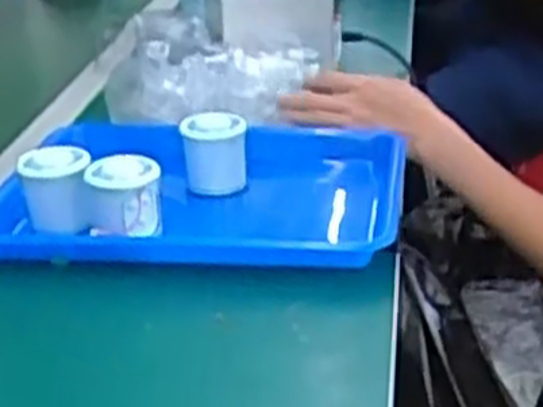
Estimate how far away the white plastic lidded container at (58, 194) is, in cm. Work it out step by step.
Edges: (53, 145), (53, 233)
Real size: about 7.0 cm
Size in the image = 233 - 145 = 88 px
Focal length: about 1020 px
Distance from the camera = focal length * real size / size in the image = 1020 * 7.0 / 88 = 81.1 cm
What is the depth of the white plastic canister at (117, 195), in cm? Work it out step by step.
Edges: (122, 154), (122, 235)
Real size: about 6.3 cm
Size in the image = 235 - 154 = 81 px
Distance from the camera = focal length * real size / size in the image = 1020 * 6.3 / 81 = 79.3 cm
